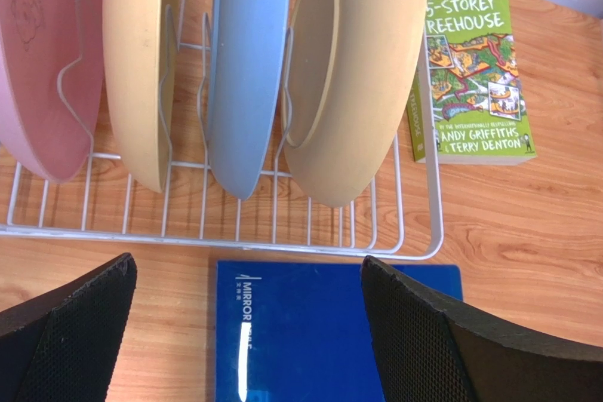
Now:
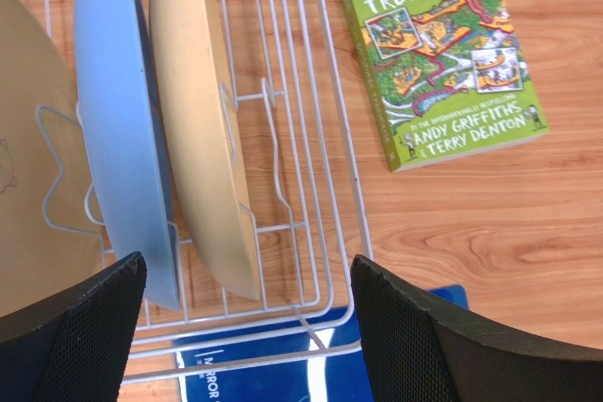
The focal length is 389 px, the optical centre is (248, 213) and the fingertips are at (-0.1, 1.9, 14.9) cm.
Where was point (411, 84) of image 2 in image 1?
[443, 94]
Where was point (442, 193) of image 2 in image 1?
[450, 189]
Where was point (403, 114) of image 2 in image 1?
[435, 115]
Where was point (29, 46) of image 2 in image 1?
out of view
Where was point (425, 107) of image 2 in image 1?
[452, 114]
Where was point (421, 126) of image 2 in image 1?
[447, 128]
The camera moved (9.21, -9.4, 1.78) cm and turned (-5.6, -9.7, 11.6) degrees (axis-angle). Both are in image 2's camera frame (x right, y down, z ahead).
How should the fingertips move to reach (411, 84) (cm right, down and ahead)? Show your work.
Same point in image 1: (443, 94)
Lens distortion: small
Corrected for the turn = (443, 94) rotated by (5.6, 9.7, -11.6) degrees = (507, -15)
Disparity in y = -15 - 84 = -99 px
Pixels from centre = -15 - 213 = -228 px
Depth = (focal length * move down - pixels from centre * move ahead) / disparity = (389 * (-9.4) - (-228) * 1.78) / (-99) = (-3656.6 - (-405.84)) / (-99) = -3250.76 / (-99) = 32.8 cm
Right of the camera ≈ 13.9 cm
Down from the camera ≈ -11.0 cm
From the fingertips = (right, down, depth) - fingertips = (13.9, -11.0, 32.8) - (-0.1, 1.9, 14.9) = (14.0, -12.9, 17.9) cm
Would the fingertips close on that exact spot? no
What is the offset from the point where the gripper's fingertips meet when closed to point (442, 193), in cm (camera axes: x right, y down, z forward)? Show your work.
Same point in image 1: (450, 189)
Lens distortion: small
Corrected for the turn = (450, 189) rotated by (5.6, 9.7, -11.6) degrees = (532, 93)
Disparity in y = 93 - 193 = -100 px
Pixels from centre = 93 - 213 = -120 px
Depth = (focal length * move down - pixels from centre * move ahead) / disparity = (389 * (-9.4) - (-120) * 1.78) / (-100) = (-3656.6 - (-213.6)) / (-100) = -3443 / (-100) = 34.4 cm
Right of the camera = (x - centre x) * depth / focal length = (442 - 248) * 34.4 / 389 = 17.2 cm
Down from the camera = (y - centre y) * depth / focal length = (193 - 213) * 34.4 / 389 = -1.8 cm
From the fingertips = (right, down, depth) - fingertips = (17.2, -1.8, 34.4) - (-0.1, 1.9, 14.9) = (17.3, -3.7, 19.5) cm
Would the fingertips close on that exact spot? no
